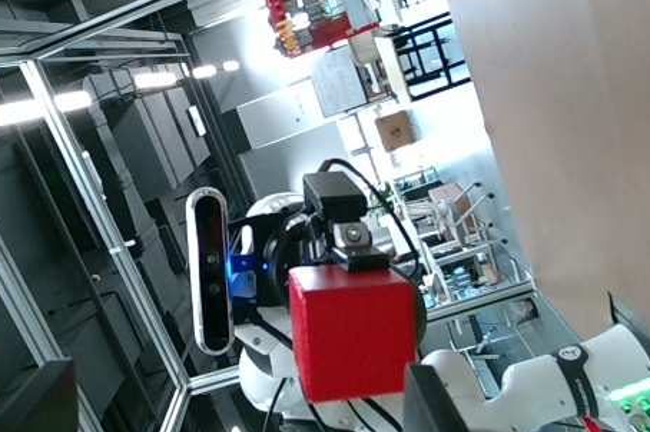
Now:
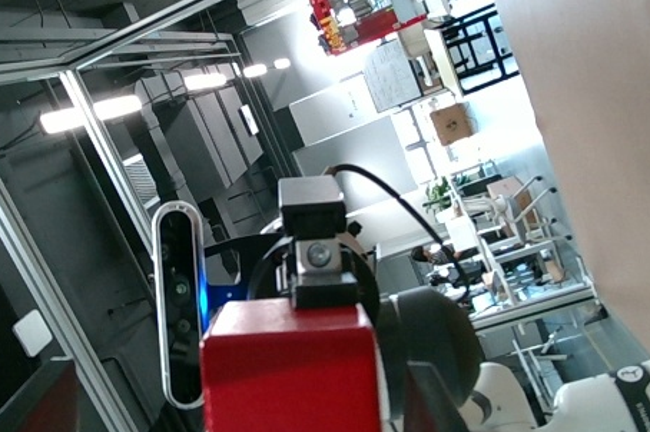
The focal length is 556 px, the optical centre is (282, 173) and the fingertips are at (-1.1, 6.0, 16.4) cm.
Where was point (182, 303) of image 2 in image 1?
[212, 271]
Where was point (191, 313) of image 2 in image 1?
[220, 278]
